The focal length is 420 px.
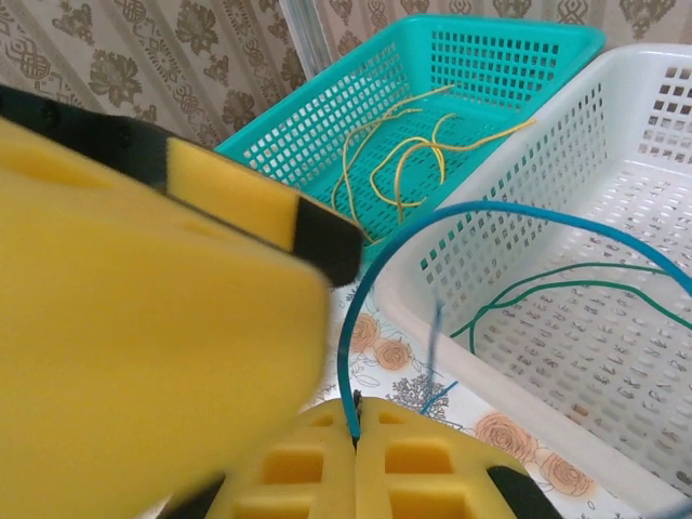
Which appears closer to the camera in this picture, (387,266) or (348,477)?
(348,477)

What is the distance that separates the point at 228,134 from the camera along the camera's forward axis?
70.6cm

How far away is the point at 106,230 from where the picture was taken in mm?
26

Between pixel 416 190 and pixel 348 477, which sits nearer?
pixel 348 477

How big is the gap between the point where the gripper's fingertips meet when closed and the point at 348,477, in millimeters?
32

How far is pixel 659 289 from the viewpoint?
0.32 metres

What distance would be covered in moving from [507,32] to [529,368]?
36.5 cm

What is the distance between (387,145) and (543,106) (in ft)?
0.73

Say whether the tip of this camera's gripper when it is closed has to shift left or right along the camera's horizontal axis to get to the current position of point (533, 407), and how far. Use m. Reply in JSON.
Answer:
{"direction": "right", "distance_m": 0.087}

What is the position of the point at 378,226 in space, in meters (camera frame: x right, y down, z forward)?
(0.032, -0.035, 0.451)

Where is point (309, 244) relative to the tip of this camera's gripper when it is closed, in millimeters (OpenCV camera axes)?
(-12, -39, 21)

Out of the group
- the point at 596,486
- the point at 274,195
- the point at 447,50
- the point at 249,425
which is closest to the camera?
the point at 249,425

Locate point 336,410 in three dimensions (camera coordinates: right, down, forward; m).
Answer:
(-0.002, 0.030, 0.084)

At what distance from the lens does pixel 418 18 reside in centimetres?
53.0

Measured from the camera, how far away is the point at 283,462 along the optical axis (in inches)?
2.84

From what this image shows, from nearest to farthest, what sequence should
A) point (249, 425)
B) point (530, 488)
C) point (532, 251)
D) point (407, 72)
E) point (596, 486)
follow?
point (249, 425) < point (530, 488) < point (596, 486) < point (532, 251) < point (407, 72)

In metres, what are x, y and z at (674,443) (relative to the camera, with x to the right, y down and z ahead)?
(0.201, 0.114, 0.258)

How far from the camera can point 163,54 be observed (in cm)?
58.6

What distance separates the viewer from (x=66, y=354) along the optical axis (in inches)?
0.98

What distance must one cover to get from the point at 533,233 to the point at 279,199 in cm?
31.6

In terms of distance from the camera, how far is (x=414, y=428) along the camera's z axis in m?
0.07

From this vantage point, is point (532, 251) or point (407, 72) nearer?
point (532, 251)

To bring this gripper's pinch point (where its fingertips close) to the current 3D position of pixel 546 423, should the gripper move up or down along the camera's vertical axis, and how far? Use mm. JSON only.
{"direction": "down", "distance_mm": 41}

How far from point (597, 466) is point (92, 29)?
2.153 feet

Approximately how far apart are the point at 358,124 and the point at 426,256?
30.8 cm

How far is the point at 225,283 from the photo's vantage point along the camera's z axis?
3.2 centimetres

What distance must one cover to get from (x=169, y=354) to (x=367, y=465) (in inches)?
1.80
